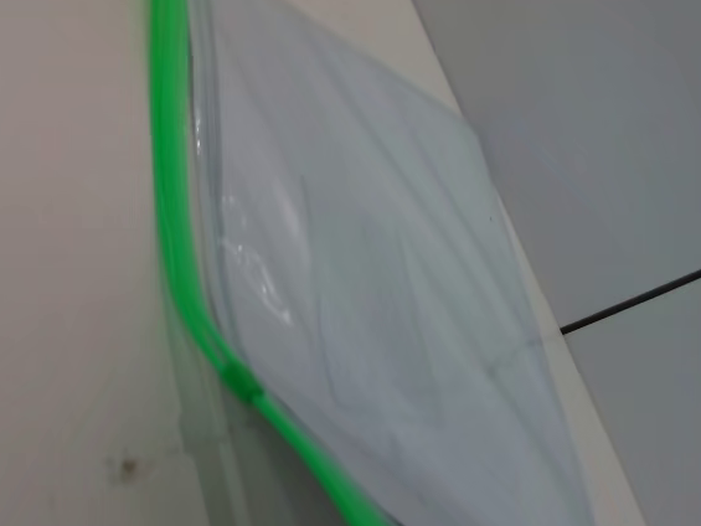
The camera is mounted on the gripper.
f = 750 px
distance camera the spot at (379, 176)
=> 33.5 cm.
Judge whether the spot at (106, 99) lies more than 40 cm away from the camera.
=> No.
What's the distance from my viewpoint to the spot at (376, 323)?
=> 28.3 cm.
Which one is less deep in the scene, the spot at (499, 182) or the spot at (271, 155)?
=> The spot at (271, 155).
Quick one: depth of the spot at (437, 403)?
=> 29.2 cm.
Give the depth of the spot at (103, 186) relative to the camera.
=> 21.4 cm.
